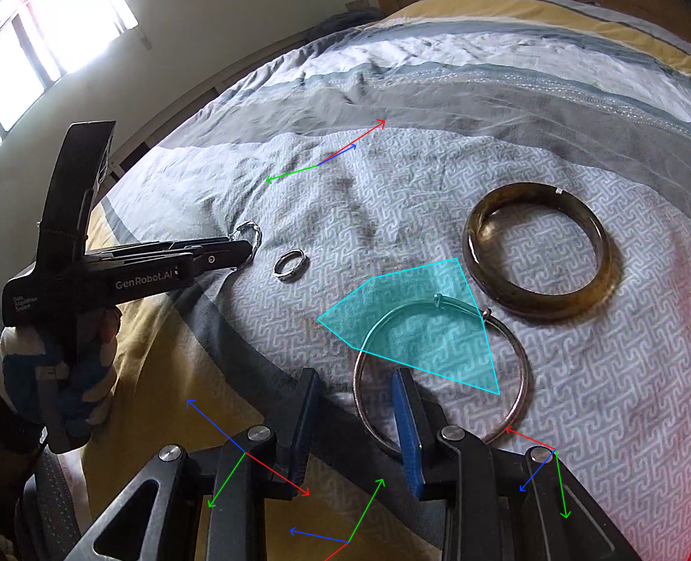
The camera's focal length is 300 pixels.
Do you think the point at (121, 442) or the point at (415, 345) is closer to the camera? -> point at (415, 345)
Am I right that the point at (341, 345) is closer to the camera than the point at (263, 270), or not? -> yep
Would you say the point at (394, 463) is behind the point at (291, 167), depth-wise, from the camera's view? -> nope
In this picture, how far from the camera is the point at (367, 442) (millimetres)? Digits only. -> 97
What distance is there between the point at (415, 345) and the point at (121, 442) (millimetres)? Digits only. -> 195
